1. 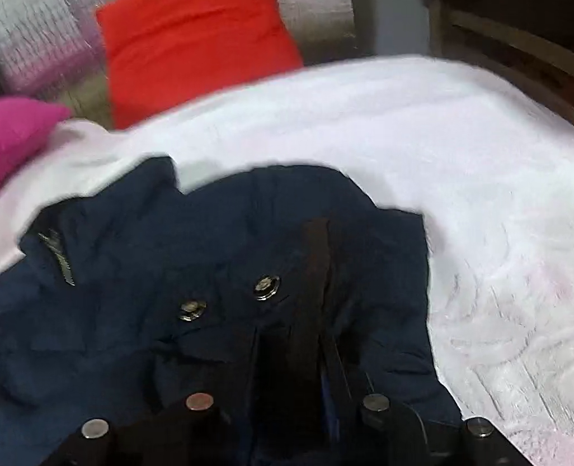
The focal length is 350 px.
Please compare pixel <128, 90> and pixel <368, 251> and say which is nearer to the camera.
pixel <368, 251>
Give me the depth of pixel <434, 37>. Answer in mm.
788
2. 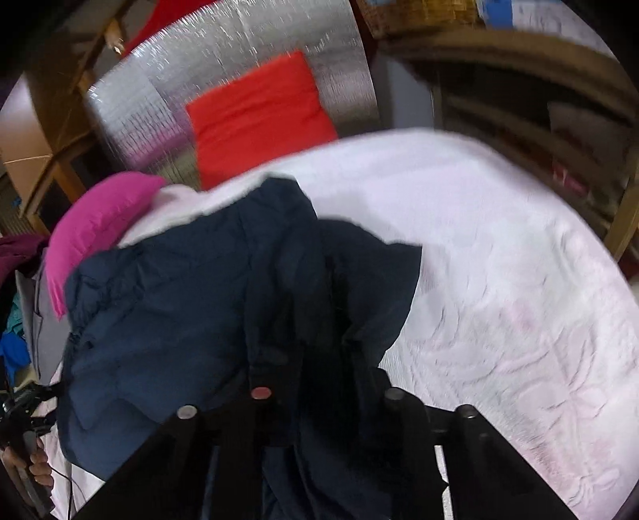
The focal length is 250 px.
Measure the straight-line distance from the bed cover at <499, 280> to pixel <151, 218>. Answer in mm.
616
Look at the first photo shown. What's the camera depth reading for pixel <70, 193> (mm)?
443
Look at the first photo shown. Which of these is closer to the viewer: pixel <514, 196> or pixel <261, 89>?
pixel <514, 196>
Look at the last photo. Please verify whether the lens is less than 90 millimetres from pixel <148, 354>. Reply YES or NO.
NO.
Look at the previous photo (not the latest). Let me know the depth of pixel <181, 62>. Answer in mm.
582
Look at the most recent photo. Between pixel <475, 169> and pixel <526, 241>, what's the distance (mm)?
164
